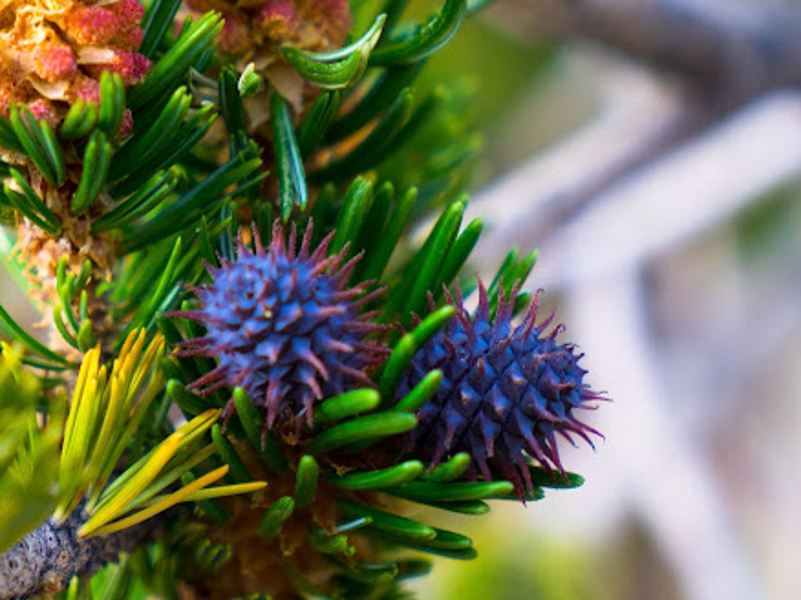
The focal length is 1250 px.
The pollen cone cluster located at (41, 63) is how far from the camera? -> 0.148 metres
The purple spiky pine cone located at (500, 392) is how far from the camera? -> 0.148 metres
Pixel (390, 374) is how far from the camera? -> 0.149 metres
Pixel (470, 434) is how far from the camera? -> 0.150 metres
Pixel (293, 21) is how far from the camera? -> 0.174 metres
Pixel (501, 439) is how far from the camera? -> 0.151 metres
